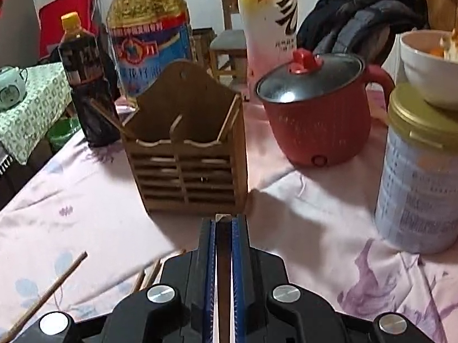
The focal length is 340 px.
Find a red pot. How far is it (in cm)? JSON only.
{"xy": [314, 102], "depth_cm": 43.3}
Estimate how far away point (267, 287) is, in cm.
8.7
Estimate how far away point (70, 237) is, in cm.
45.0
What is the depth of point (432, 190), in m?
0.30
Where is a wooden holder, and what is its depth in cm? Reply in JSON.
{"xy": [185, 142], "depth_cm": 40.4}
